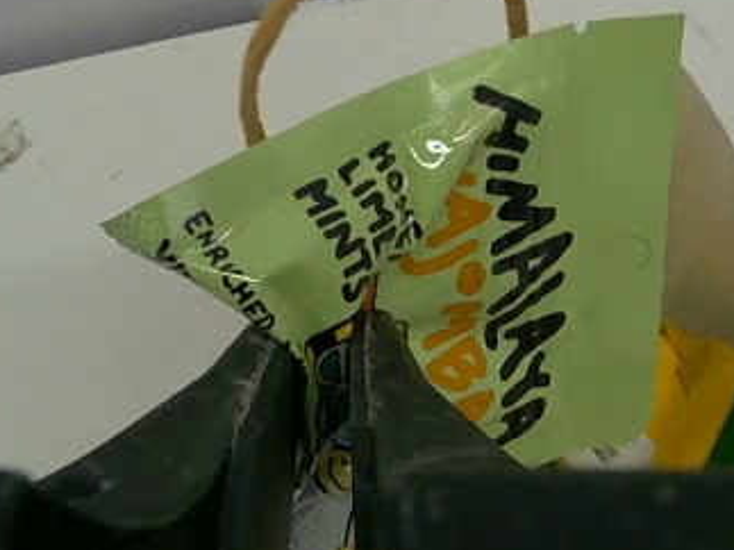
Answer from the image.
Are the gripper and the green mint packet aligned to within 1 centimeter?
No.
